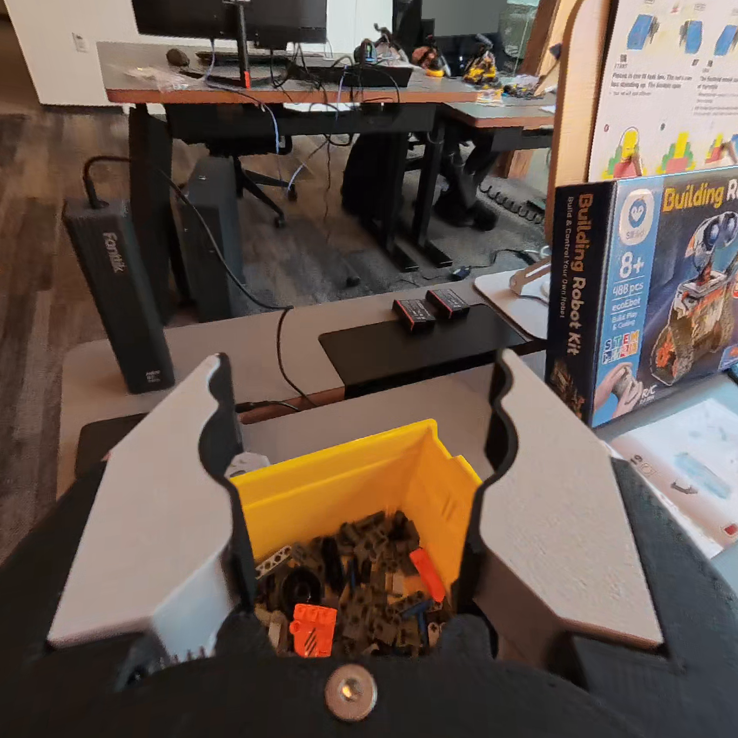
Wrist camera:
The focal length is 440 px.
Q: Please report the distance between the lens and the point at [716, 477]. Report lengths in m.
A: 0.42
Q: Please report the distance between the lens and the point at [538, 594]. Report lengths in m.
A: 0.06
Q: Please report the distance between the lens and the point at [339, 78]. Report lengths in m.
A: 1.52
Q: Please report the distance between the lens and the point at [398, 535]. Report lengths in m.
A: 0.34
Q: Please report the distance between the lens and the point at [490, 67]. Report lengths in m.
A: 2.22
Q: Please report the distance between the lens and the point at [437, 145]. Report lengths in m.
A: 2.02
